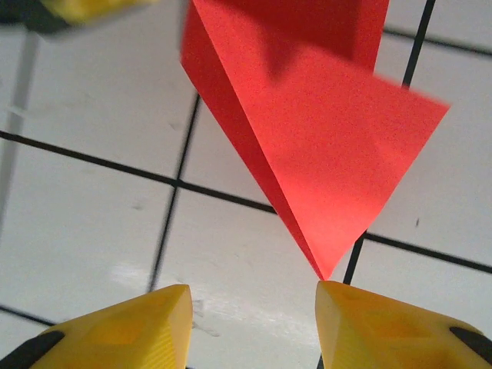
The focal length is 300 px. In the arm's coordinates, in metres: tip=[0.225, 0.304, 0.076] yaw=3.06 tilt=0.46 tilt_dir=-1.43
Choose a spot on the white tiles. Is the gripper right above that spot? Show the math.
White tiles: at (77, 223)
Spot straight below the gripper: (265, 251)
Offset right in the picture: about -0.105 m
Offset up in the picture: about 0.015 m
Picture right, in the arm's axes = (cos(yaw), sin(yaw)) = (cos(3.06), sin(3.06)) = (-0.997, 0.082)
Picture up, in the arm's axes = (-sin(yaw), cos(yaw)) = (-0.082, -0.997)
Move = offset right * picture right + offset up * picture up = -0.105 * (-0.997, 0.082) + 0.015 * (-0.082, -0.997) = (0.103, -0.024) m
Goal = tip + move = (0.225, 0.304) + (0.103, -0.024) = (0.328, 0.280) m
Distance to move = sqrt(0.103^2 + (-0.024)^2) = 0.106 m
Lined up (within 0.02 m)? 0.106 >= 0.02, so no
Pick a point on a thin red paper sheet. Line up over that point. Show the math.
Thin red paper sheet: at (307, 131)
Spot straight below the gripper: (265, 251)
Offset right in the picture: about 0.020 m
Offset up in the picture: about 0.057 m
Picture right, in the arm's axes = (cos(yaw), sin(yaw)) = (cos(3.06), sin(3.06)) = (-0.997, 0.082)
Picture up, in the arm's axes = (-sin(yaw), cos(yaw)) = (-0.082, -0.997)
Move = offset right * picture right + offset up * picture up = 0.020 * (-0.997, 0.082) + 0.057 * (-0.082, -0.997) = (-0.025, -0.055) m
Goal = tip + move = (0.225, 0.304) + (-0.025, -0.055) = (0.200, 0.249) m
Distance to move = sqrt((-0.025)^2 + (-0.055)^2) = 0.060 m
Lined up before the move (within 0.02 m)? 0.060 >= 0.02, so no
